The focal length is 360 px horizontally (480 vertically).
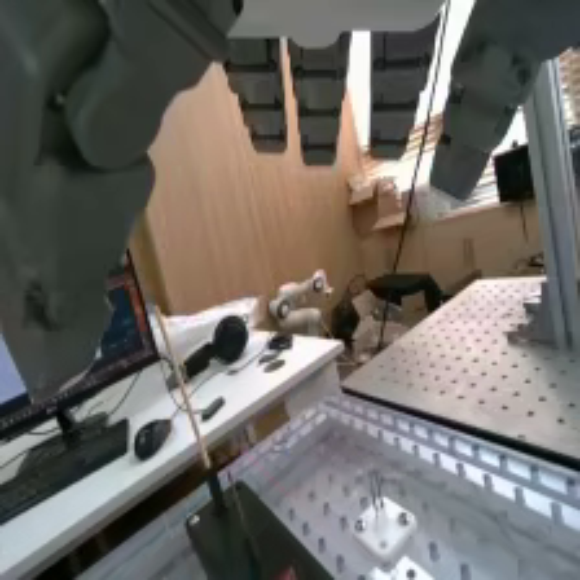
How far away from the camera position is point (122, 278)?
972mm

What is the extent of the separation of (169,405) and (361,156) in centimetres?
307.7

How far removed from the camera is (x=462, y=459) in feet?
1.047

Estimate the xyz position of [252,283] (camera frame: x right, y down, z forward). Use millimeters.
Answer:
(-325, -31, 2808)

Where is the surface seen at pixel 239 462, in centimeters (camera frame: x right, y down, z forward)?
(-6.8, 16.4, 44.5)

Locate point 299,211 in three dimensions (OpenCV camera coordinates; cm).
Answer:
(4.7, -51.4, 312.3)

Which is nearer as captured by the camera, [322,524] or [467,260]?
[322,524]

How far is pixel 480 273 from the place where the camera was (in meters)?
2.544

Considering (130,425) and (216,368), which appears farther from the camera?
(216,368)

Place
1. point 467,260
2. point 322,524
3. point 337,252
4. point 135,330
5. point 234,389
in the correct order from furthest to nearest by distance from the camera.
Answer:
point 337,252, point 467,260, point 135,330, point 234,389, point 322,524

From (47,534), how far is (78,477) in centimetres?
14.3

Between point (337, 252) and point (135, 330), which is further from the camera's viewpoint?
point (337, 252)

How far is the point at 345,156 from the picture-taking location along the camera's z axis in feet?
11.359

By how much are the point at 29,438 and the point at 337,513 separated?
42.71 inches

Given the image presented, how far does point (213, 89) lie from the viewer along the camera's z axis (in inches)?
108.35

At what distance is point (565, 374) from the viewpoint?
37.4 cm

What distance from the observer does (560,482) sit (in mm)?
265

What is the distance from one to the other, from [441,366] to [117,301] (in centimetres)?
83.3

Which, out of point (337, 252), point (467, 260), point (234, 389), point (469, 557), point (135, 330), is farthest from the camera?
point (337, 252)

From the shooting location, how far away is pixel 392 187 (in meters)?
3.171

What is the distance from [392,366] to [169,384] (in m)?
0.762

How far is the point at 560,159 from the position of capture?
1.268 feet

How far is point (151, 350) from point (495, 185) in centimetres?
243.0
